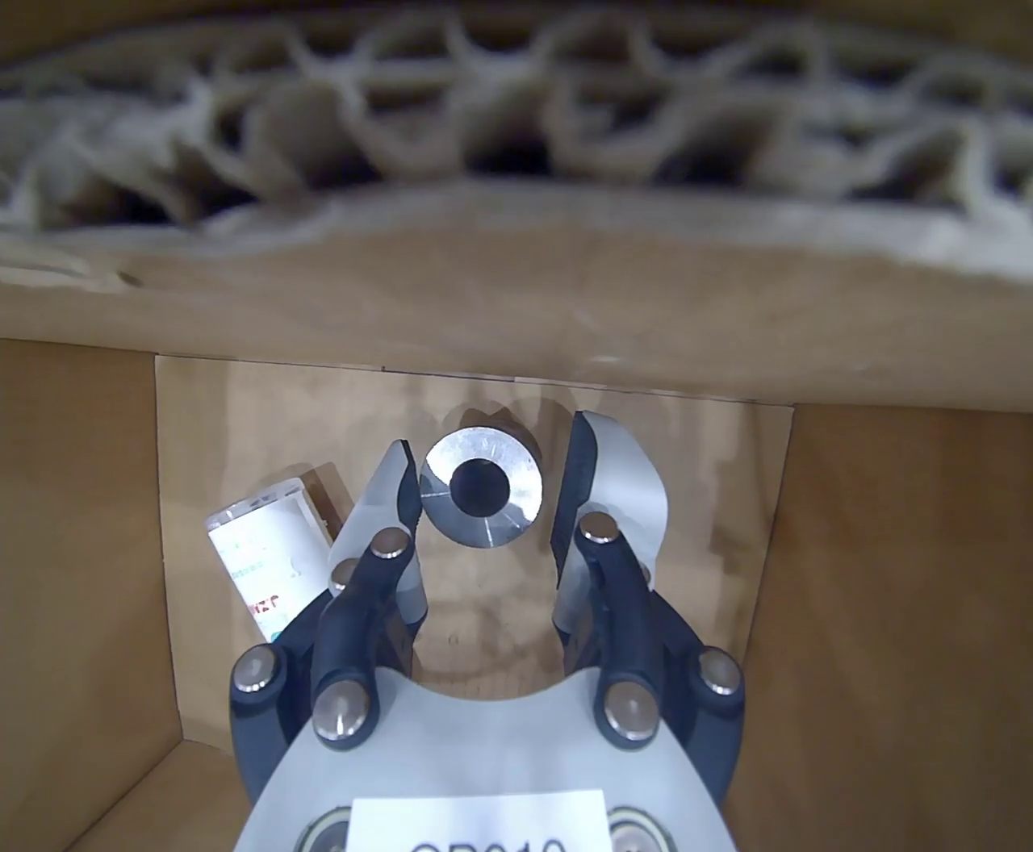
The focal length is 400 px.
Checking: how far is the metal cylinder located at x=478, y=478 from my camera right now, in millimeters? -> 114 millimeters
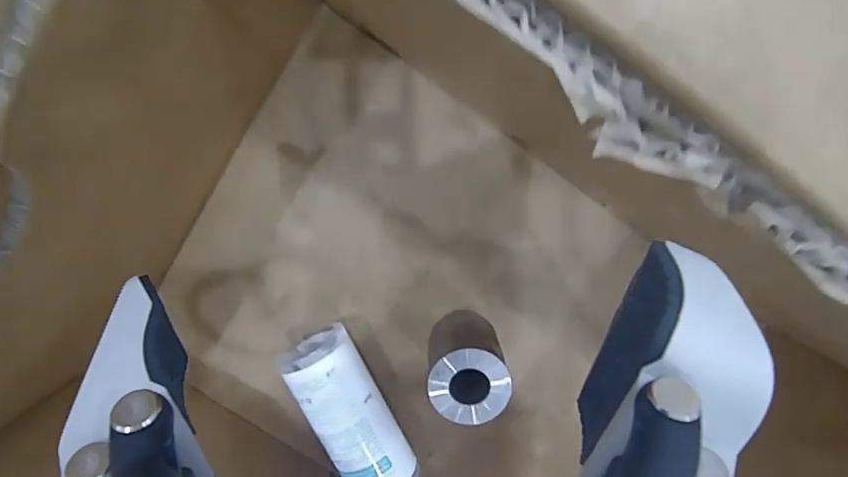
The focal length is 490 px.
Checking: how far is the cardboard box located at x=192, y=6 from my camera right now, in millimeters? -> 145 millimeters
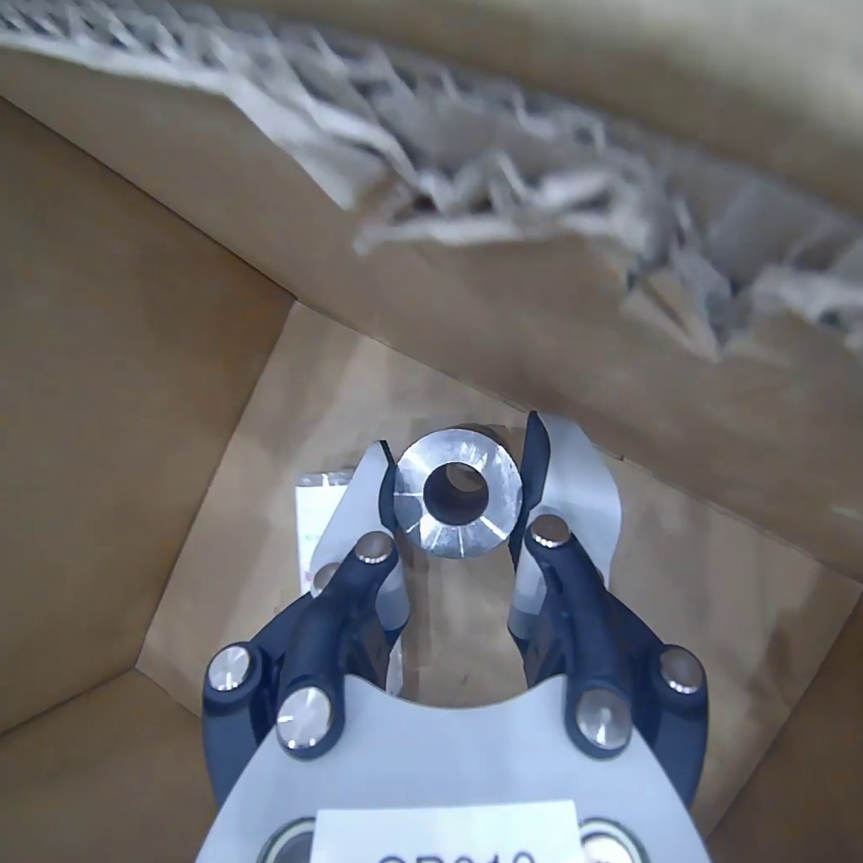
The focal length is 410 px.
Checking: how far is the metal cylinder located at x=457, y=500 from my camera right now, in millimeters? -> 123 millimeters
